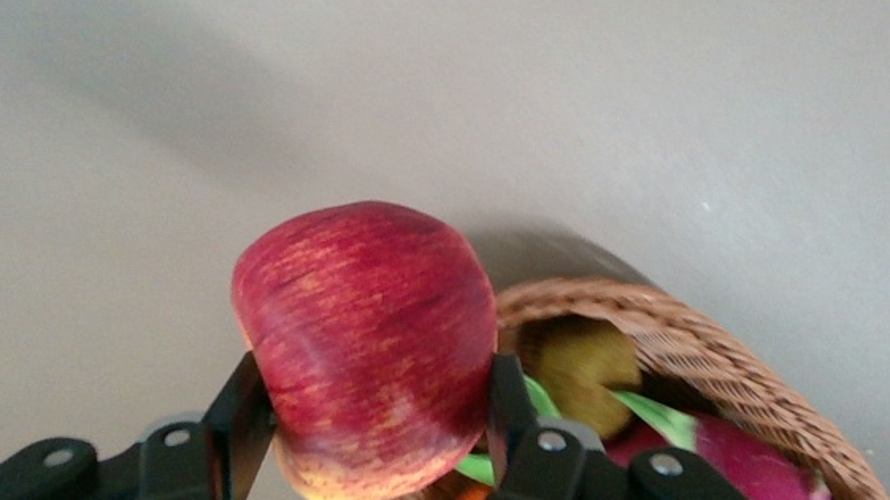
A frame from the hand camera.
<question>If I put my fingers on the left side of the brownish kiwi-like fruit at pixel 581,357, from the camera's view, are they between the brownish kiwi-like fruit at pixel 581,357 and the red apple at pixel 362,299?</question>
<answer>Yes</answer>
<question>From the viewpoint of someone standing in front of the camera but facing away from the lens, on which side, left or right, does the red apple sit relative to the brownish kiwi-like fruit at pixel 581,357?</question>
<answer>Left</answer>
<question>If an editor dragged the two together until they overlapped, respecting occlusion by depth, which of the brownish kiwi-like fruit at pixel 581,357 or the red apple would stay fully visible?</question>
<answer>The red apple</answer>
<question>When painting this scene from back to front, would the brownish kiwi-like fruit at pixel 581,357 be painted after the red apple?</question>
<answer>No</answer>
